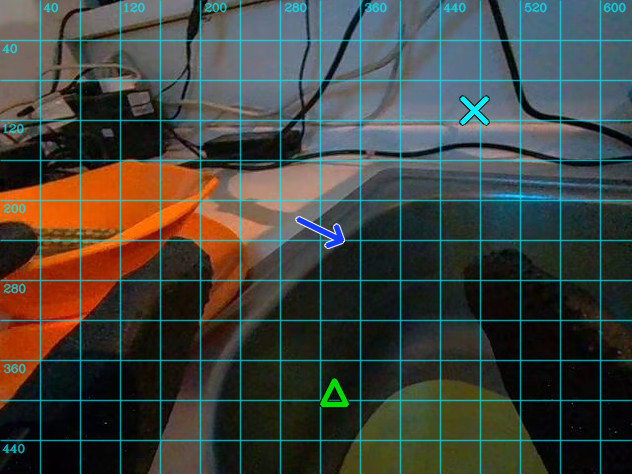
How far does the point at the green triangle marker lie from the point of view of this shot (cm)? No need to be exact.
30cm.
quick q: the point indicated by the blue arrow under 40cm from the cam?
Yes.
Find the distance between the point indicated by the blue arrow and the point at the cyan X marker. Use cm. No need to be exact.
24cm.
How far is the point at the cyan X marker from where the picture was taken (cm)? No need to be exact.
43cm.
